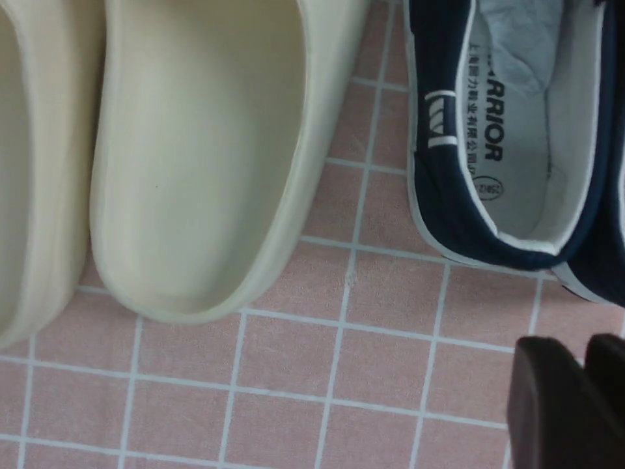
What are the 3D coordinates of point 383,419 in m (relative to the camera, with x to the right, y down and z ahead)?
(0.037, 0.097, 0.309)

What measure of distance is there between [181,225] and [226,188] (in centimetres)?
2.8

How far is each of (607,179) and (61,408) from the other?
27.6cm

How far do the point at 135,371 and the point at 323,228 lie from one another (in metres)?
0.120

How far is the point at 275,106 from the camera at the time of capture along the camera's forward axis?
0.898 ft

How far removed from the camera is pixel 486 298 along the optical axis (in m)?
0.304

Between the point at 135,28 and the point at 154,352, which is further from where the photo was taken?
the point at 154,352

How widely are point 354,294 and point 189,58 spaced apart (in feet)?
0.455

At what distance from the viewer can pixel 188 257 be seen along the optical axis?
11.02 inches

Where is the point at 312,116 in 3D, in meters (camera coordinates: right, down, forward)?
(0.000, -0.050, 0.251)

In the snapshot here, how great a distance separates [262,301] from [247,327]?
0.051 feet

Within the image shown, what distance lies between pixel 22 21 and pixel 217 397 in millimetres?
192

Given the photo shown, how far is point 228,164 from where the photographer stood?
278 millimetres

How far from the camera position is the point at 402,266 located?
30.2 cm

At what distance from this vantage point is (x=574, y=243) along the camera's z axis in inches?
8.76

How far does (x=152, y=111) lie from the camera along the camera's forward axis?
10.43 inches

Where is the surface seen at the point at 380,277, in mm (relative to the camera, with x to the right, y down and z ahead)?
(35, 22, 302)

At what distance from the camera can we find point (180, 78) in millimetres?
269

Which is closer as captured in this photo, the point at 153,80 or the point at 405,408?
the point at 153,80

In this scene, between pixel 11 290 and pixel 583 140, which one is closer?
pixel 583 140

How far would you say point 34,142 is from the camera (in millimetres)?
236
